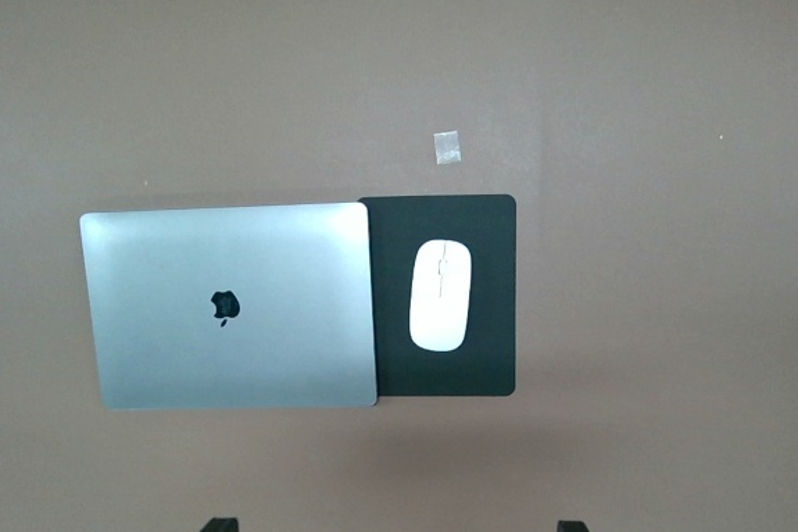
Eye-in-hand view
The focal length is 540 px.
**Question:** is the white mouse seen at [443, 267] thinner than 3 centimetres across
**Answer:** No.

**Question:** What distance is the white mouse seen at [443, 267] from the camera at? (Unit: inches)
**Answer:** 21.3 inches.

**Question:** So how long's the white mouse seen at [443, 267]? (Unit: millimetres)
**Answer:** 113 millimetres.

